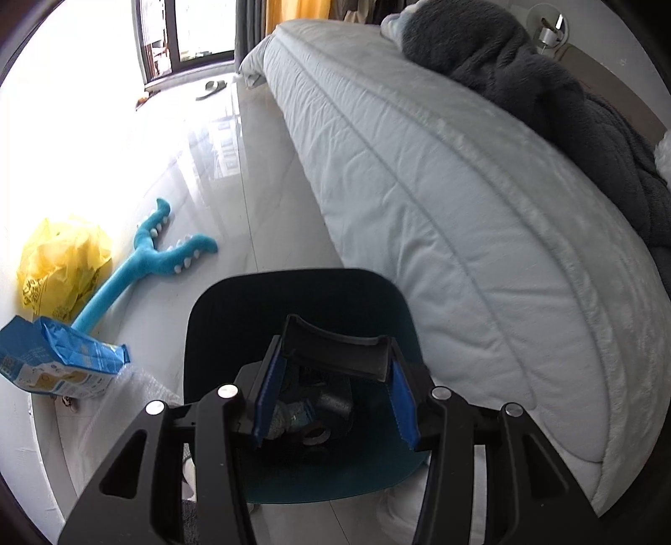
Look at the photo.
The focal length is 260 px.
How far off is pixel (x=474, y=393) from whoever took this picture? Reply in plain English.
Looks like 15.7 cm.
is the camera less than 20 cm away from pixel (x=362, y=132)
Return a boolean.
false
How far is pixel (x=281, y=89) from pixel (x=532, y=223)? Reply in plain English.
approx 66.5 cm
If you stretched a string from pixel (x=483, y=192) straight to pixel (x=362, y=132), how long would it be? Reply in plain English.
About 16.3 cm.
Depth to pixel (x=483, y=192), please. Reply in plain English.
The depth is 14.9 cm.
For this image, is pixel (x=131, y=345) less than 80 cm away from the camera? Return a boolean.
true
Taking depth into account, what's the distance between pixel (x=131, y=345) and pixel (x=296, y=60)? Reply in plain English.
Estimated: 74.5 cm.
